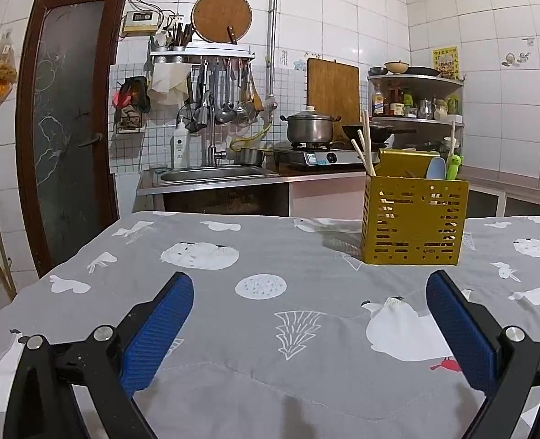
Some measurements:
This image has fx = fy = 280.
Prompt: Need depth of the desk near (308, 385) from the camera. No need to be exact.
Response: 19 centimeters

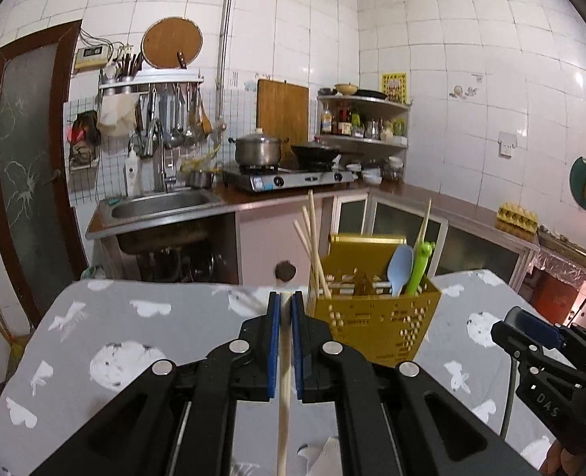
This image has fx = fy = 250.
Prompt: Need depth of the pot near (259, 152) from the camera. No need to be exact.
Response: 119 centimeters

